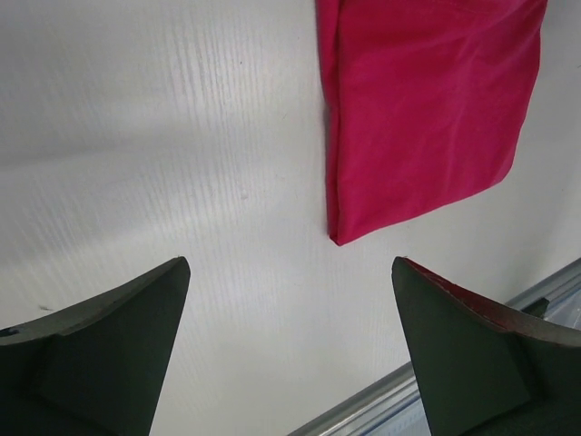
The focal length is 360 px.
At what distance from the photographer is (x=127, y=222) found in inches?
8.14

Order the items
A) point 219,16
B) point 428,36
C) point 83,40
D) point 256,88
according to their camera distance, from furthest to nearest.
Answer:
point 428,36 > point 256,88 > point 219,16 > point 83,40

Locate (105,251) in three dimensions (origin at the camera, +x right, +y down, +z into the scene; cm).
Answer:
(-10.9, 1.6, 20.8)

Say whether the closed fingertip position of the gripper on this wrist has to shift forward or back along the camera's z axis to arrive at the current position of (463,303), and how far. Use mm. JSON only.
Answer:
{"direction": "back", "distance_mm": 58}

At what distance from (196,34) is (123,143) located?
0.223 feet

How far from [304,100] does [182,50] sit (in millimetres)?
79

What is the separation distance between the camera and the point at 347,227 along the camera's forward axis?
0.277 metres

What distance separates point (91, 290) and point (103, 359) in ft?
0.493

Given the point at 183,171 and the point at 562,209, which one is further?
the point at 562,209

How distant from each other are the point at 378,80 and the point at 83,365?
0.231 metres

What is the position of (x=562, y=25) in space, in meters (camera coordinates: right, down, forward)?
(0.246, -0.180, 0.321)

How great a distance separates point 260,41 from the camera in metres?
0.199

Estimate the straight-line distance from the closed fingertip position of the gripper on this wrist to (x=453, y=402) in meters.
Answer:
0.078

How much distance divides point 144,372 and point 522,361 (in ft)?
0.323

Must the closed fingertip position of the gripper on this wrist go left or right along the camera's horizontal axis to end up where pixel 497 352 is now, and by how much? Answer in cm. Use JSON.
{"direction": "right", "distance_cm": 4.4}

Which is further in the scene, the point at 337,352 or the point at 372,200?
the point at 337,352

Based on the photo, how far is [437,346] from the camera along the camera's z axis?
0.341 feet

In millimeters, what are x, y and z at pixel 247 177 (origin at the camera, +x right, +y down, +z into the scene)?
(-29, -30, 232)

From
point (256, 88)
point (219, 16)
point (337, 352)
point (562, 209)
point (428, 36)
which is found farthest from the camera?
point (562, 209)

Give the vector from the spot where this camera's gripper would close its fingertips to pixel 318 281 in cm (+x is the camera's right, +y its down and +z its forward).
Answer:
(2.4, 3.2, 15.8)

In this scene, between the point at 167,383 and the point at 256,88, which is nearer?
the point at 256,88

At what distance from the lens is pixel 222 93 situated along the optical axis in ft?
0.660

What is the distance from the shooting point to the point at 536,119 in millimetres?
366

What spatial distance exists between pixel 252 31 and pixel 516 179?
347 millimetres

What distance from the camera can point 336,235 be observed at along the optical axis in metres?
0.286

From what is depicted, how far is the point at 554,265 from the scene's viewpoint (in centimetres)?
58.5

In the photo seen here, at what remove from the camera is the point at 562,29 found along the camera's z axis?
1.060 ft
